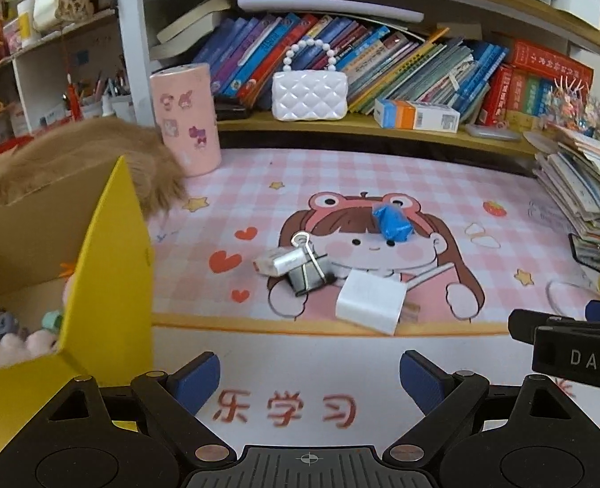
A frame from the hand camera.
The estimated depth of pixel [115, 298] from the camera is 18.8 cm.
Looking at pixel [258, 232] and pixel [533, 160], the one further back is pixel [533, 160].
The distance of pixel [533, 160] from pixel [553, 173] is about 7.8 cm.
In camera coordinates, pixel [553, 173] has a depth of 43.0 cm.
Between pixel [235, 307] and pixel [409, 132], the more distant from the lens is pixel [409, 132].
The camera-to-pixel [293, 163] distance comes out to 49.9 cm.
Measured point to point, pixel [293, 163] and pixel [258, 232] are 17.7 cm apart.
